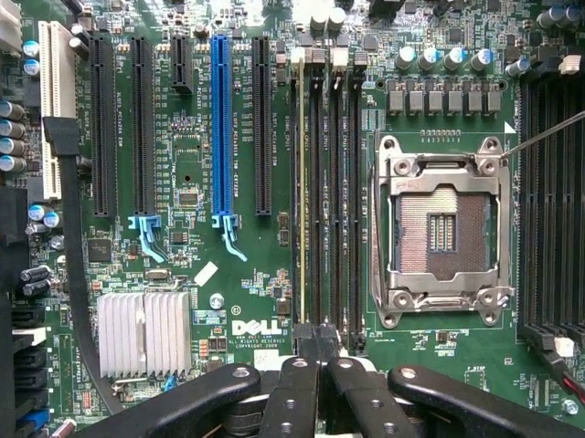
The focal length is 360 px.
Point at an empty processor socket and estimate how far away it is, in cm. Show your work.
Pixel: (444, 228)
Endpoints: (441, 157), (441, 310)
Span in pixels = 310 - 157 = 153 px
Physical span ≈ 8.2 cm
Depth = focal length × physical span / span in pixels = 360 × 8.2 / 153 = 19.3 cm
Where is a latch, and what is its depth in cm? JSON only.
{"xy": [303, 57], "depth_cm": 17.0}
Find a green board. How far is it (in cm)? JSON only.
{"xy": [196, 155], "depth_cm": 18.9}
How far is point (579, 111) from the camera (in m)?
0.193
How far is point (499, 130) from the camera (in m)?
0.194
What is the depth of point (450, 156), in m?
0.188
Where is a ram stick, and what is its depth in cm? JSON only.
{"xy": [302, 192], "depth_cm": 18.8}
